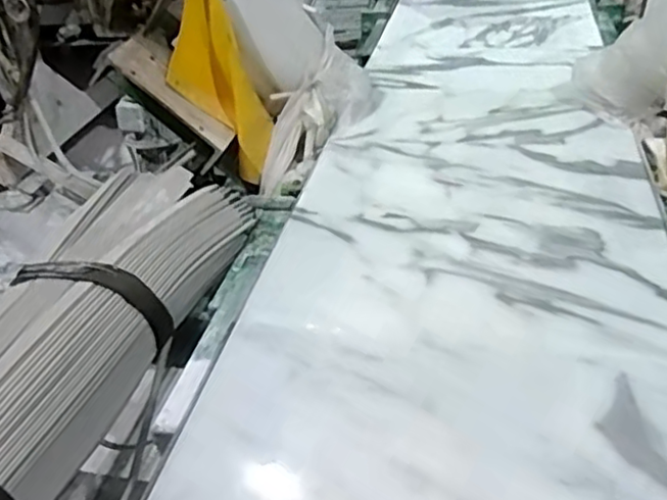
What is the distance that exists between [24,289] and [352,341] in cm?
57.9

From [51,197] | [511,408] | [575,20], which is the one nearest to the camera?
[511,408]

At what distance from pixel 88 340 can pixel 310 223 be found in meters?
0.40

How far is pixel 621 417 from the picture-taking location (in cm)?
75.4

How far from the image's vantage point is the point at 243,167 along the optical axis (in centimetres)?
150.1

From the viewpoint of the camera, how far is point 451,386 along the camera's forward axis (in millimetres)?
820

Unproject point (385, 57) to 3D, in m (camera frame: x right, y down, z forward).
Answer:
(0.140, -0.523, 1.849)

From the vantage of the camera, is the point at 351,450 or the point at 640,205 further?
the point at 640,205

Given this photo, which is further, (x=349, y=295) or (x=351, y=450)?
(x=349, y=295)

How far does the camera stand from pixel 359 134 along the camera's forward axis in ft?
4.79

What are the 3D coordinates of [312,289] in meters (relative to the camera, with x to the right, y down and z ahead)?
(-0.033, 0.059, 0.989)

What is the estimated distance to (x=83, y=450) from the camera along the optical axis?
38.49 inches

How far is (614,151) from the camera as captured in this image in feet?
4.24

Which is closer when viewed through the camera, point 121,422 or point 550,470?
point 550,470

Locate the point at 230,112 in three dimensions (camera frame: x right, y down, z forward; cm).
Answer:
(-22.8, -30.1, 147.7)

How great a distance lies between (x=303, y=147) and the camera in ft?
4.80

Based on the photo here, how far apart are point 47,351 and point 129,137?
1.34m

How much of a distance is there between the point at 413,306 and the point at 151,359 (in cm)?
47.0

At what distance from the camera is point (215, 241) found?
121.1cm

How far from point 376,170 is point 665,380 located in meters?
0.66

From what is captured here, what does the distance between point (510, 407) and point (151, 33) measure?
1.12 metres

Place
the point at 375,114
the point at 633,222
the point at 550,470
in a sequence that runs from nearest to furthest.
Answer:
1. the point at 550,470
2. the point at 633,222
3. the point at 375,114

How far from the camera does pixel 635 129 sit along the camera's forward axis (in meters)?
1.35
